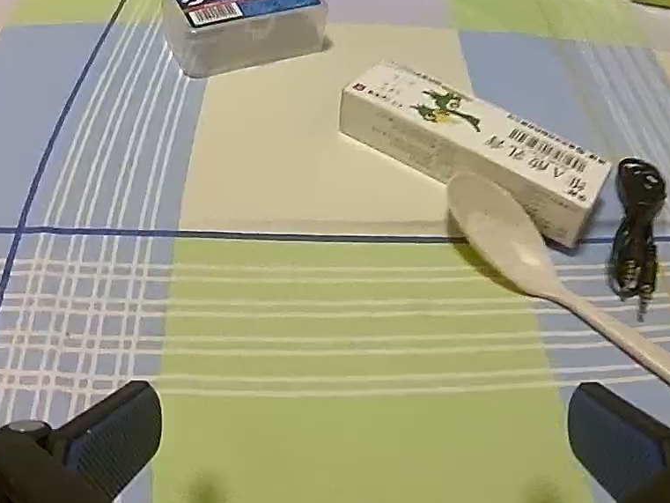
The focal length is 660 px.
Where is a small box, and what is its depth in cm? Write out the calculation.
Location: (398, 110)
Endpoints: (348, 84), (592, 206)
Size in pixels = √((592 − 348)² + (206 − 84)²) = 273 px
Real size ≈ 12.7 cm
Distance from the camera = focal length × real size ÷ size in pixels = 660 × 12.7 ÷ 273 = 30.7 cm
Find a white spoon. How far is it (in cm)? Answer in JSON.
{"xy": [496, 225], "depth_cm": 28.9}
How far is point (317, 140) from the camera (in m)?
0.321
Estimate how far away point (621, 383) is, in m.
0.242
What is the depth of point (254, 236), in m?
0.275
